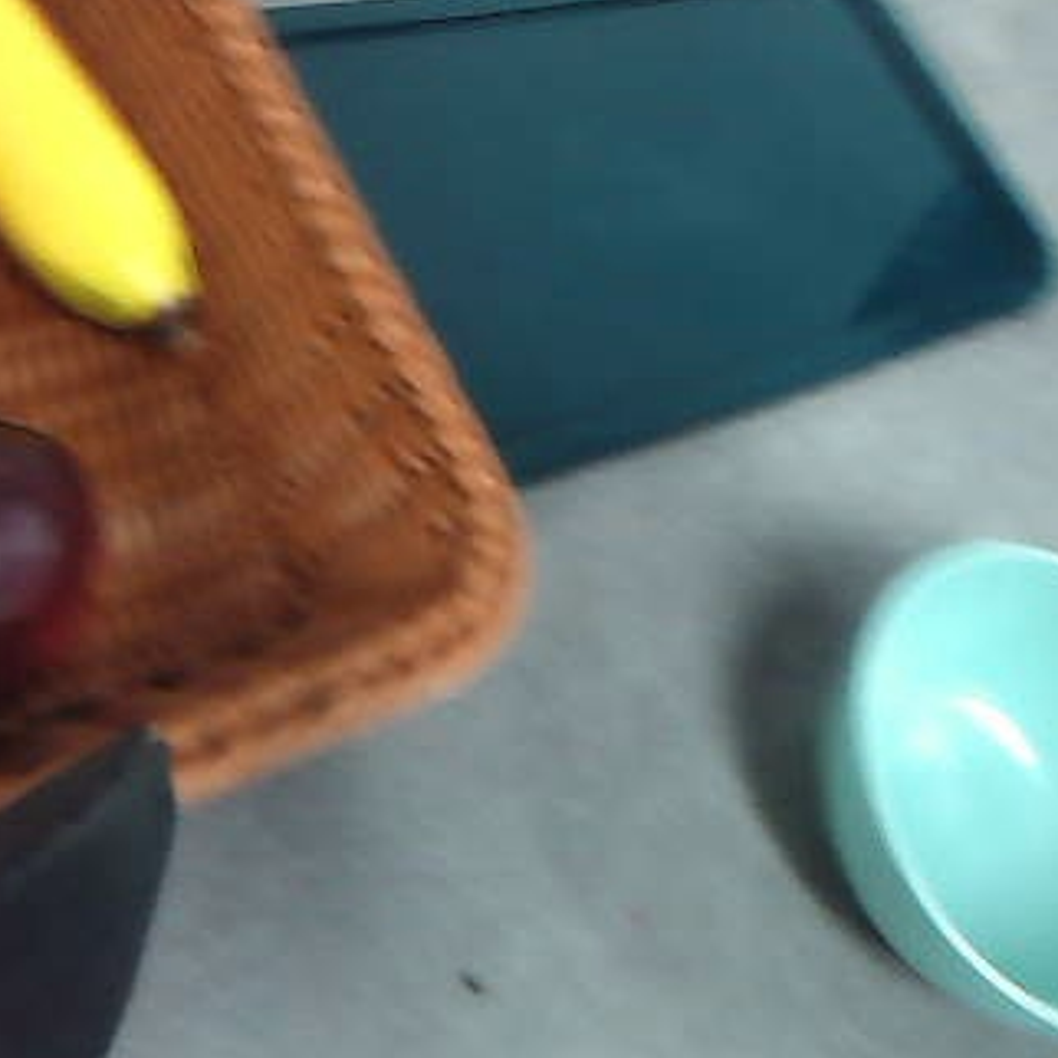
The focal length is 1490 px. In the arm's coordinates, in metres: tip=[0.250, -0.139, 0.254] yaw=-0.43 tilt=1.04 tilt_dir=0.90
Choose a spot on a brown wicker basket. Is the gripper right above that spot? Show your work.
Brown wicker basket: at (310, 517)
Going straight down, the gripper lands: below the picture
Error right in the picture ≈ -0.016 m
Error up in the picture ≈ 0.138 m
Picture right, in the arm's axes = (cos(yaw), sin(yaw)) = (cos(-0.43), sin(-0.43)) = (0.909, -0.417)
Picture up, in the arm's axes = (-sin(yaw), cos(yaw)) = (0.417, 0.909)
Move = error right × picture right + error up × picture up = -0.016 × (0.909, -0.417) + 0.138 × (0.417, 0.909) = (0.043, 0.132) m
Goal = tip + move = (0.250, -0.139) + (0.043, 0.132) = (0.293, -0.007) m
Length of the move = √(0.043² + 0.132²) = 0.139 m
Lined up (within 0.02 m)? 0.139 ≥ 0.02, so no
